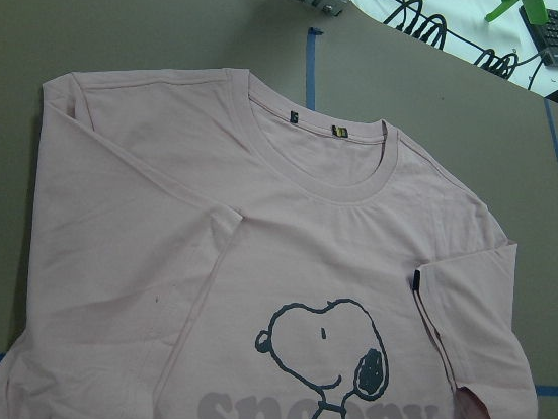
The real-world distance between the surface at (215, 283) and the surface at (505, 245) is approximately 13.9 inches.
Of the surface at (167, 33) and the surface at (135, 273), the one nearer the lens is the surface at (135, 273).
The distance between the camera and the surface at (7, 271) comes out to 11.2 inches.
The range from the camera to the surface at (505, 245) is 20.9 inches.
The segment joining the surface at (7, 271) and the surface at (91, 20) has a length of 8.3 inches.
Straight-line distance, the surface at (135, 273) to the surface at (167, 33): 8.4 inches.
